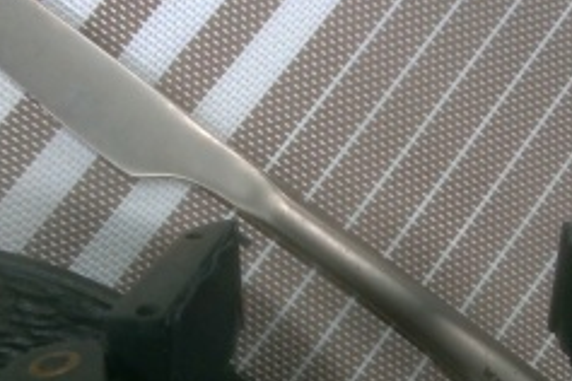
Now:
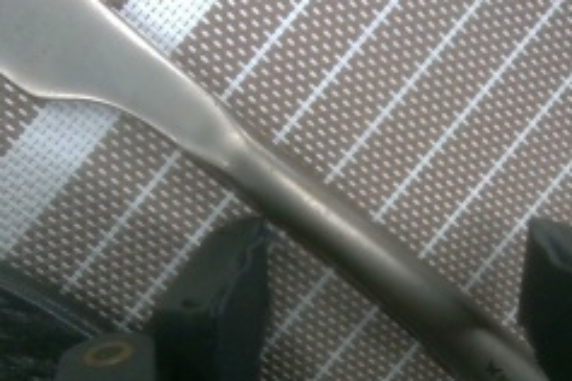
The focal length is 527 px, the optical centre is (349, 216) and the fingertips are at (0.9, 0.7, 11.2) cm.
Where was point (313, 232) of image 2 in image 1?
[336, 268]
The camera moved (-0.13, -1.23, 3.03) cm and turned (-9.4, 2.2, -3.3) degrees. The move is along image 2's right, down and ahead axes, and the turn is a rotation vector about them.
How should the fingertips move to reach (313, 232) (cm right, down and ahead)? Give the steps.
Same point in image 1: (336, 268)
Lens distortion: small
Corrected for the turn = (336, 268) rotated by (9.4, -2.2, 3.3) degrees = (315, 180)
Disparity in y = 180 - 232 = -52 px
Pixels from centre = 180 - 216 = -36 px
Depth = (focal length * move down - pixels from centre * move ahead) / disparity = (527 * (-1.23) - (-36) * 3.03) / (-52) = (-648.21 - (-109.08)) / (-52) = -539.13 / (-52) = 10.4 cm
Right of the camera = (x - centre x) * depth / focal length = (313 - 349) * 10.4 / 527 = -0.7 cm
Down from the camera = (y - centre y) * depth / focal length = (232 - 216) * 10.4 / 527 = 0.3 cm
Offset = (right, down, depth) - fingertips = (-0.7, 0.3, 10.4) - (0.9, 0.7, 11.2) = (-1.6, -0.4, -0.8) cm
Would closing now pinch that exact spot? yes
